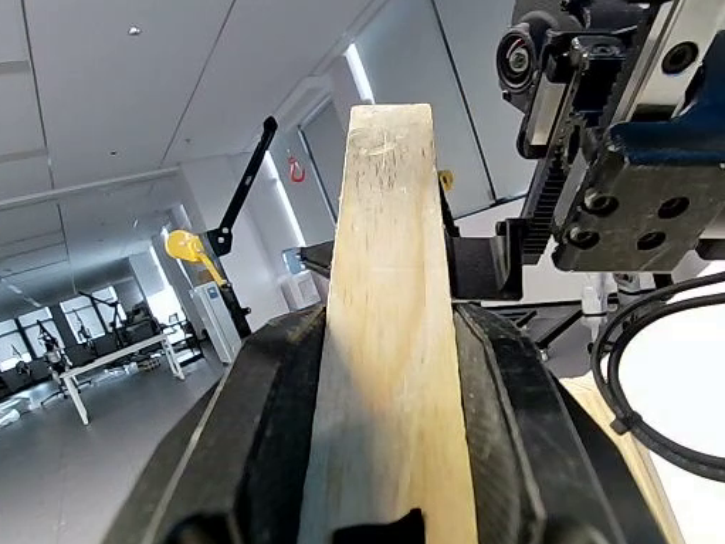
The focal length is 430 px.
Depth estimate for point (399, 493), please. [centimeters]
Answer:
6.8cm
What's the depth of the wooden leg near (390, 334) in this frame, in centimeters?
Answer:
8.6cm
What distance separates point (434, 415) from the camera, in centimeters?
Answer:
7.4cm
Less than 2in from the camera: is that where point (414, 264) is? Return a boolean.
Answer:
false
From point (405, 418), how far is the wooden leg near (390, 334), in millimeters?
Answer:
17mm
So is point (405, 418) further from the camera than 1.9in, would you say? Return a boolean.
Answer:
true
